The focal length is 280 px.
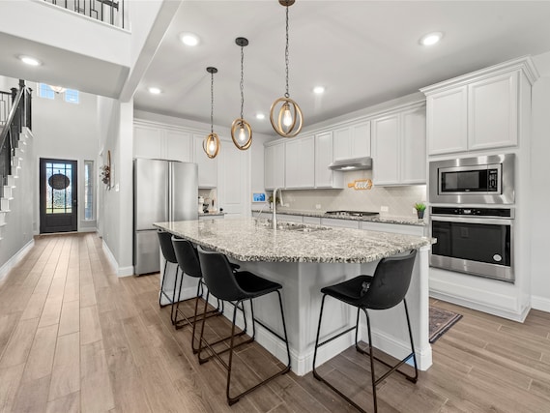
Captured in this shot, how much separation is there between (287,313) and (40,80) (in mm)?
4093

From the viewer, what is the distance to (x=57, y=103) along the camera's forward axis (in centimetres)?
891

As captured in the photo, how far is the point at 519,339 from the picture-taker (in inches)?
87.8

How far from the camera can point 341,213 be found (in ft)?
15.6

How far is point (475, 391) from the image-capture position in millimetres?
1654

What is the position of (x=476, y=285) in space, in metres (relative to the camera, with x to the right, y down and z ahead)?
(2.11, 0.83, 2.82)

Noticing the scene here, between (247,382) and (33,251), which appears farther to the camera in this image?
(33,251)

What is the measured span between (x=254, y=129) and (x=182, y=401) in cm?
526

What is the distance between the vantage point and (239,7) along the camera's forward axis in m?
2.24

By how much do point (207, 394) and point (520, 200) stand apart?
3.15 metres

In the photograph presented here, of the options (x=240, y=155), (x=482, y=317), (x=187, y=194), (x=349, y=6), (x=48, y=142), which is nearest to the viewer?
(x=349, y=6)

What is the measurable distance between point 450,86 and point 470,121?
0.47 m

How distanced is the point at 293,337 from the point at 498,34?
126 inches

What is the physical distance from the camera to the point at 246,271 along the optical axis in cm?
227

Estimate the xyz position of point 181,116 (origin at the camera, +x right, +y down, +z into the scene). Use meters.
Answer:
(-1.78, -1.72, 5.38)

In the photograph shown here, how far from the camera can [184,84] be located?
3815mm

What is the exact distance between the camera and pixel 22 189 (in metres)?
5.69

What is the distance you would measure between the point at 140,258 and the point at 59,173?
6778 mm

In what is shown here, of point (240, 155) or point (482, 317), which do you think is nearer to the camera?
point (482, 317)

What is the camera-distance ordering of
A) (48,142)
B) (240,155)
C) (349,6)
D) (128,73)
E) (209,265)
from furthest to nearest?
(48,142)
(240,155)
(128,73)
(349,6)
(209,265)

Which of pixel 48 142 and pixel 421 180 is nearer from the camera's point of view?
pixel 421 180

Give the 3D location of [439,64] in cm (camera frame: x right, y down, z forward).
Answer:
(186, -161, 306)

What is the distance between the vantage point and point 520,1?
2.07 metres
